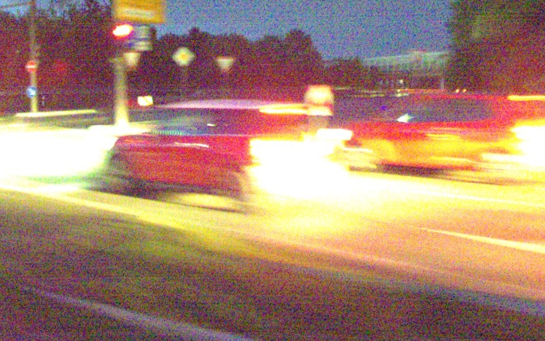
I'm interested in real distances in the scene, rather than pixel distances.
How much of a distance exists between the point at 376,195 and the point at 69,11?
182 ft

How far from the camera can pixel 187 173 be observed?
326 inches

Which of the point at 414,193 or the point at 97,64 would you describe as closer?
the point at 414,193

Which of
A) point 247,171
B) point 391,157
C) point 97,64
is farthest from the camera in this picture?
point 97,64

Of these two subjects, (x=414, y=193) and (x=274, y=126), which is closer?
(x=274, y=126)

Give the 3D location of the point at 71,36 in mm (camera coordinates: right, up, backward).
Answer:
(-21690, 13973, -60956)

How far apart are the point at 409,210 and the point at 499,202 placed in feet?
4.46

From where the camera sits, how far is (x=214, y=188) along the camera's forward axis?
8050 millimetres

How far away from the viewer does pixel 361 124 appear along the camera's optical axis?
1165 centimetres

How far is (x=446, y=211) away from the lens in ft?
27.3

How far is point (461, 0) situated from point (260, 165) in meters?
44.0

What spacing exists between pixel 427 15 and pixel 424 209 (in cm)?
2374

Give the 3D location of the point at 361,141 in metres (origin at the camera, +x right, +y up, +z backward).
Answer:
(1.61, 0.55, -11.71)

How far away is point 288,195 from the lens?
7.76 meters

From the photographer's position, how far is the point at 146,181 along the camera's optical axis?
8.65 metres

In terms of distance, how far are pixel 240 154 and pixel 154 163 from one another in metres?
1.50

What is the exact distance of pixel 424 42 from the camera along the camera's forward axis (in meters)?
30.6

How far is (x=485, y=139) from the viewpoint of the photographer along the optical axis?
10.3 metres

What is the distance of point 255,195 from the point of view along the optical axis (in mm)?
7783

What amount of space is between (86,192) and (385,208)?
4523 millimetres

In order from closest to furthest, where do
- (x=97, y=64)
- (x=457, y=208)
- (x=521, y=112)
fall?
(x=457, y=208), (x=521, y=112), (x=97, y=64)

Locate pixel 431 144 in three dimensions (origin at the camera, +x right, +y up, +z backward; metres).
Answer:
(2.59, 0.46, -10.71)
